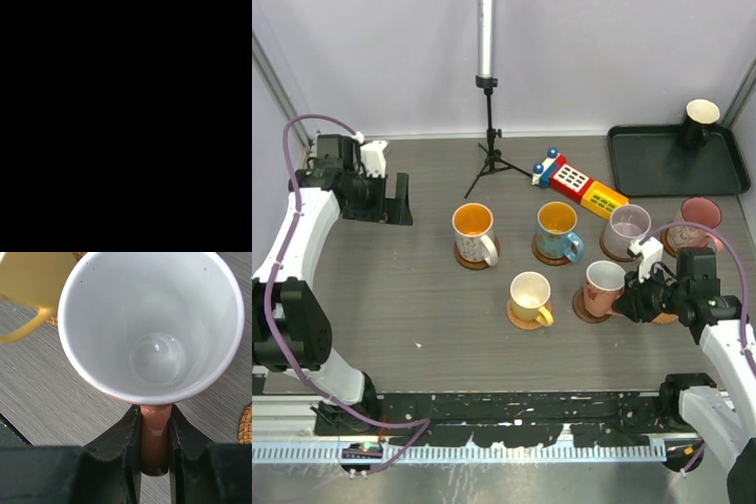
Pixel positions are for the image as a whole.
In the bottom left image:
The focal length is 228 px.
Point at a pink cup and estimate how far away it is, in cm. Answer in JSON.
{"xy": [150, 320], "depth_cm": 15.5}
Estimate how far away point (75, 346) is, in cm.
9.8
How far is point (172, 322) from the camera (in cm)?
15.4
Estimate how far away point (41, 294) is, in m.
0.200
